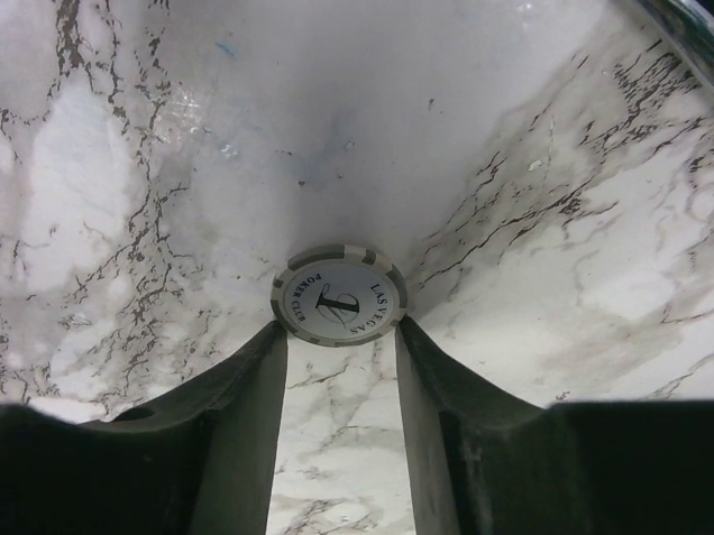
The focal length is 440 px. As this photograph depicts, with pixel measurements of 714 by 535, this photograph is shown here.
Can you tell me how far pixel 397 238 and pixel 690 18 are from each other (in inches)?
3.01

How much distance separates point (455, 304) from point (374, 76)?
0.08 m

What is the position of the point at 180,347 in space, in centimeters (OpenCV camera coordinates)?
(-6.3, 2.9, 15.7)

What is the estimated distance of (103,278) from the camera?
0.14 meters

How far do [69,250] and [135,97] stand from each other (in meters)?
0.06

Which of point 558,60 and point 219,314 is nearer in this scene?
point 558,60

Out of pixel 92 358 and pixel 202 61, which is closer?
pixel 202 61

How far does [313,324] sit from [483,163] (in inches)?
2.64

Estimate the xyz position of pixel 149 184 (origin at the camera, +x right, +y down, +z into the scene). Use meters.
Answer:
(-0.053, -0.021, 0.113)

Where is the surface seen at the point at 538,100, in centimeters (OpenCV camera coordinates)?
(4.1, -3.8, 9.8)

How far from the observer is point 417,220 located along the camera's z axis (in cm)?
12.0

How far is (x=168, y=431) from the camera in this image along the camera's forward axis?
59mm

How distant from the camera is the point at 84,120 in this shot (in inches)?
3.99

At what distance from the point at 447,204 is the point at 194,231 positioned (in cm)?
7.0

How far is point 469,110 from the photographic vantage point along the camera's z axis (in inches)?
3.93

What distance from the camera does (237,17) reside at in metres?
0.09

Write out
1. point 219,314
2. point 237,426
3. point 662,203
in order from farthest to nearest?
point 219,314
point 662,203
point 237,426

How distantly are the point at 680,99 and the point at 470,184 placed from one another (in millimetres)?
49

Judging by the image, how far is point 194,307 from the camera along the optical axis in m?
0.14

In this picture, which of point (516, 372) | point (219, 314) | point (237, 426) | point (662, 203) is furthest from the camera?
point (516, 372)

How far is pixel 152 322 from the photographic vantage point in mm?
149

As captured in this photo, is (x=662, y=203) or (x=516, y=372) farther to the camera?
(x=516, y=372)

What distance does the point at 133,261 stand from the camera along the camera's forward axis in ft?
0.43
